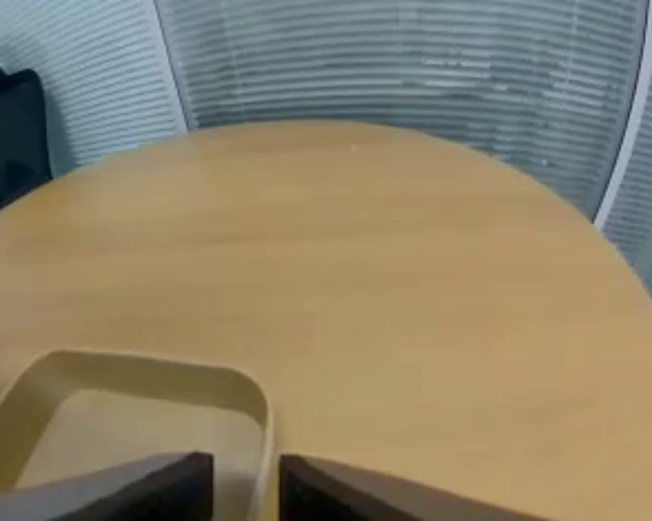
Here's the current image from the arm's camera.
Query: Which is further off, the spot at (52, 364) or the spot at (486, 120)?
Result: the spot at (486, 120)
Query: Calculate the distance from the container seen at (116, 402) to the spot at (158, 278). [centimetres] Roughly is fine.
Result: around 15 cm
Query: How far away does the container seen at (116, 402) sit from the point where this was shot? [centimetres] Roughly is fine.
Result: around 17 cm
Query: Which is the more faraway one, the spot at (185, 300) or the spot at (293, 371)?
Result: the spot at (185, 300)
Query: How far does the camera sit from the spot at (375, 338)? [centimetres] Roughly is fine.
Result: around 24 cm
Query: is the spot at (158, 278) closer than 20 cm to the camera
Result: no
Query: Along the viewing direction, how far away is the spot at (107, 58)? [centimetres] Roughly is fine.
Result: around 72 cm
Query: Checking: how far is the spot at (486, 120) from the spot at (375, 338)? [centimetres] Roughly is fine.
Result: around 71 cm
